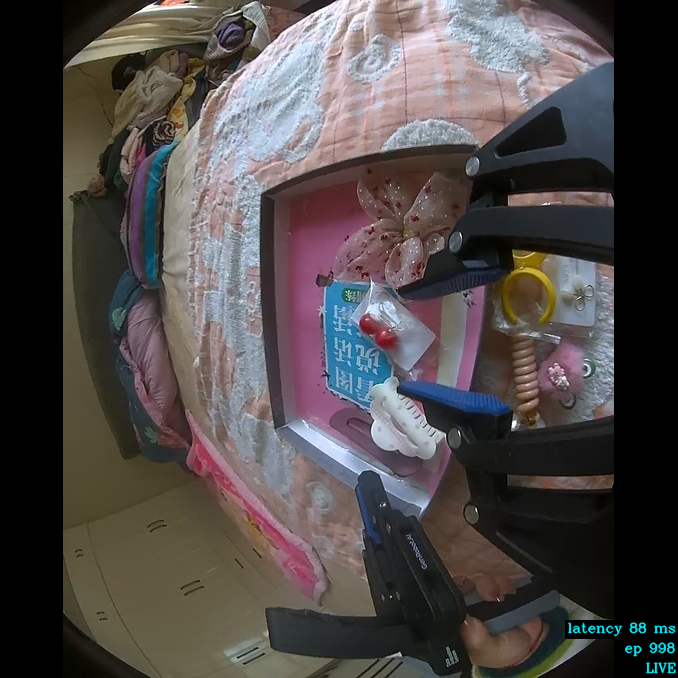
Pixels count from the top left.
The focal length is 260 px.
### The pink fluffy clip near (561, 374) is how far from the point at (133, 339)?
137.8 cm

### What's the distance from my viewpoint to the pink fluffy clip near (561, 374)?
11.5 cm

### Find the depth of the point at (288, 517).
51.4 cm

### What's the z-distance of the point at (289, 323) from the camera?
30.5 cm

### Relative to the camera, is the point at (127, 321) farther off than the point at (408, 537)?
yes

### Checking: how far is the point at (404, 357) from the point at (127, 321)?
125.3 cm

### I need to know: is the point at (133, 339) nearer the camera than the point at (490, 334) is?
no

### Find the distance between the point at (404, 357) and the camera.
20.2 cm

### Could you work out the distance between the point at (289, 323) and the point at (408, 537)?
25.4 cm

